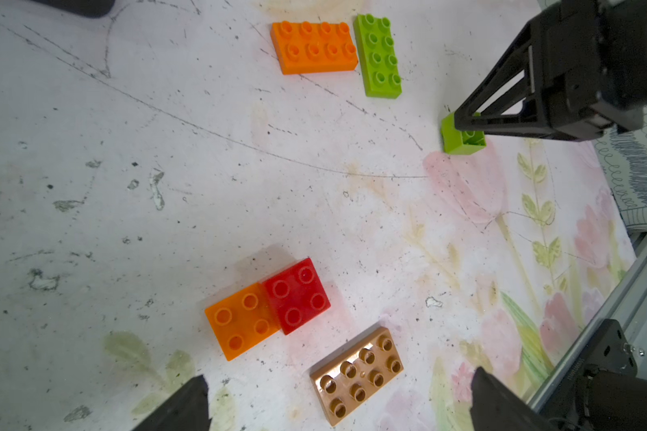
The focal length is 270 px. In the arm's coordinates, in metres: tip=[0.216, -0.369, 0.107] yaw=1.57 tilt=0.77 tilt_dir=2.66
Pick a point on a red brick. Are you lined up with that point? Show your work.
Red brick: at (296, 295)
Going straight down, the gripper lands at: (282, 346)
Offset right in the picture ≈ 0.000 m
Offset up in the picture ≈ 0.031 m
Picture right, in the arm's axes = (cos(yaw), sin(yaw)) = (cos(1.57), sin(1.57)) = (0.001, 1.000)
Picture up, in the arm's axes = (-sin(yaw), cos(yaw)) = (-1.000, 0.001)
Move = offset right * picture right + offset up * picture up = 0.000 * (0.001, 1.000) + 0.031 * (-1.000, 0.001) = (-0.031, 0.000) m
New position = tip + move = (0.216, -0.369) + (-0.031, 0.000) = (0.185, -0.369) m
Length of the move = sqrt((-0.031)^2 + 0.000^2) = 0.031 m
Lined up (within 0.02 m)? 0.031 >= 0.02, so no
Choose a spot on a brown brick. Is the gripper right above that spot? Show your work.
Brown brick: at (361, 365)
Going straight down, the gripper lands at: (282, 346)
Offset right in the picture ≈ 0.054 m
Offset up in the picture ≈ -0.015 m
Picture right, in the arm's axes = (cos(yaw), sin(yaw)) = (cos(1.57), sin(1.57)) = (0.001, 1.000)
Picture up, in the arm's axes = (-sin(yaw), cos(yaw)) = (-1.000, 0.001)
Move = offset right * picture right + offset up * picture up = 0.054 * (0.001, 1.000) + (-0.015) * (-1.000, 0.001) = (0.015, 0.054) m
New position = tip + move = (0.216, -0.369) + (0.015, 0.054) = (0.231, -0.315) m
Length of the move = sqrt(0.015^2 + 0.054^2) = 0.056 m
Lined up (within 0.02 m)? 0.056 >= 0.02, so no
